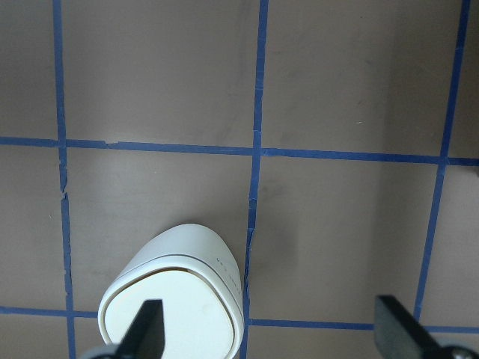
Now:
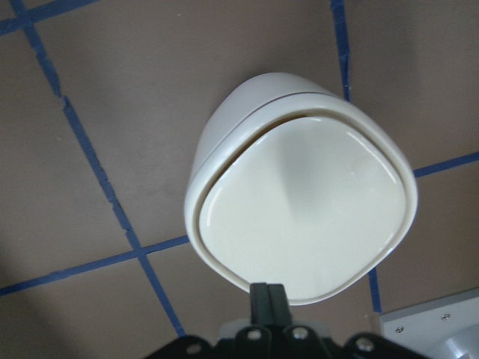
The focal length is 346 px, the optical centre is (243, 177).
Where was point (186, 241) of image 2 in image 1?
hidden
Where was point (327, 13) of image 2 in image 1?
[246, 200]
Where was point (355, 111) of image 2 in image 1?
[212, 277]
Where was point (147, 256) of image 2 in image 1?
[74, 318]
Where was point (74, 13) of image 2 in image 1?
[93, 151]
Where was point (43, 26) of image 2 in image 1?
[71, 150]
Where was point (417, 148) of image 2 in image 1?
[290, 304]
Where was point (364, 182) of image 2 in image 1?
[207, 319]
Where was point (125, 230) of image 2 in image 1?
[66, 293]
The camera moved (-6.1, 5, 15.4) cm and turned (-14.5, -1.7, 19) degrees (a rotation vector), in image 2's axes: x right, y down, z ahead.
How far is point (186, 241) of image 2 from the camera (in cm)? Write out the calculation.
Match in image 1: hidden, so can't triangulate
Depth ~ 37.1 cm
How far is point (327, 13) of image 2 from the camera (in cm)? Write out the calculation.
Match in image 1: (246, 200)
Lens distortion: small
Without the rotation = (246, 200) rotated by (14.5, 1.7, -19) degrees = (249, 109)
Parallax in y = 109 - 13 = 96 px
Pixels from centre = 109 - 177 = -68 px
Depth = (focal length * move down - pixels from centre * move ahead) / parallax = (346 * 5 - (-68) * 15.4) / 96 = (1730 - (-1047.2)) / 96 = 2777.2 / 96 = 28.9 cm
